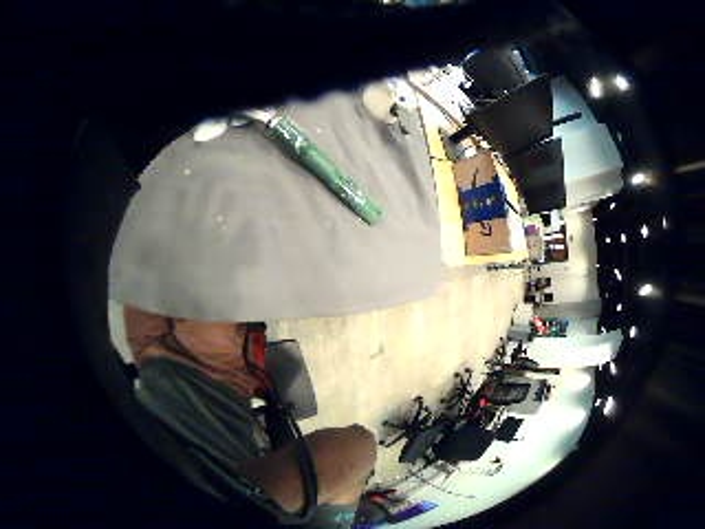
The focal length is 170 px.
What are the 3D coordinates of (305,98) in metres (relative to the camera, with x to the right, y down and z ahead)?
(-0.092, -0.260, 0.242)

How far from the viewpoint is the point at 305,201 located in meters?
0.221

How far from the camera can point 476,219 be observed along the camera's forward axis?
46.2 centimetres

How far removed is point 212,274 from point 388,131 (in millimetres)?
422

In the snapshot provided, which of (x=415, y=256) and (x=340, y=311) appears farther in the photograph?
(x=415, y=256)

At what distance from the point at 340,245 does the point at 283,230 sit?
0.267ft

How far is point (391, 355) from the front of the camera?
3.272 feet

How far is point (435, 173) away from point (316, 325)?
2.744ft

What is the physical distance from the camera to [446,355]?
4.230ft

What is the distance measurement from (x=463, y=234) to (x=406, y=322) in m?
0.805

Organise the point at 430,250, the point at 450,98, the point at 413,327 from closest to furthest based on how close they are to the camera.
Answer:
the point at 430,250
the point at 450,98
the point at 413,327

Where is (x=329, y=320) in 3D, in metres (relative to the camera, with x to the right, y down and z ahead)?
(-0.137, 0.413, 0.826)

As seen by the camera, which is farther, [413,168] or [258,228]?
[413,168]

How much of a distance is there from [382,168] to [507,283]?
3113mm

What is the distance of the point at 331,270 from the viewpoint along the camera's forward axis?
0.745 feet

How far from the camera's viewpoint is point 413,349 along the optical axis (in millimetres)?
1090

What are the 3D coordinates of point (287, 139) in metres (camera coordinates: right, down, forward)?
(-0.091, -0.135, 0.196)

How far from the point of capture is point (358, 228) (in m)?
0.261

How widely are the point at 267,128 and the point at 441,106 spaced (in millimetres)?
829

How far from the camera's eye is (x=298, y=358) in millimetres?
319

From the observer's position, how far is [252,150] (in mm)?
188

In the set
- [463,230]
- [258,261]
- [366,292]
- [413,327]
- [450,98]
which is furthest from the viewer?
[413,327]

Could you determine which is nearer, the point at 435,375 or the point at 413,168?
the point at 413,168
